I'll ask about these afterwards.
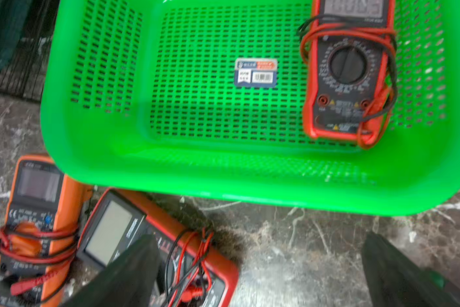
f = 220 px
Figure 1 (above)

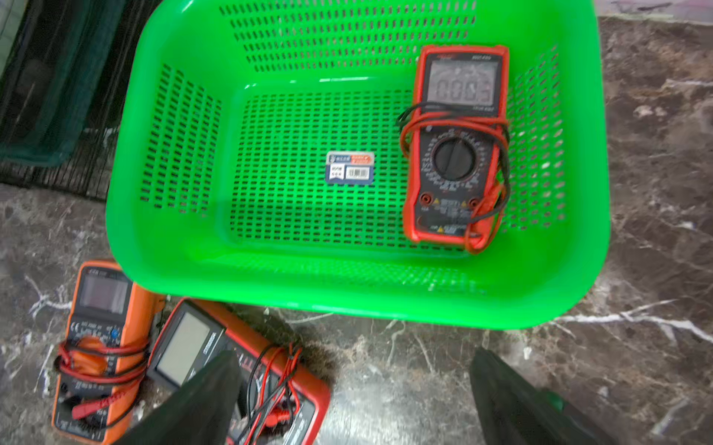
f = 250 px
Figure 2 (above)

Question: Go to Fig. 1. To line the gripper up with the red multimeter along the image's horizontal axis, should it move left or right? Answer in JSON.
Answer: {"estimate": "left"}

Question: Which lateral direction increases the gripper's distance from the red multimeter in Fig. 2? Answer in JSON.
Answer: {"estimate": "right"}

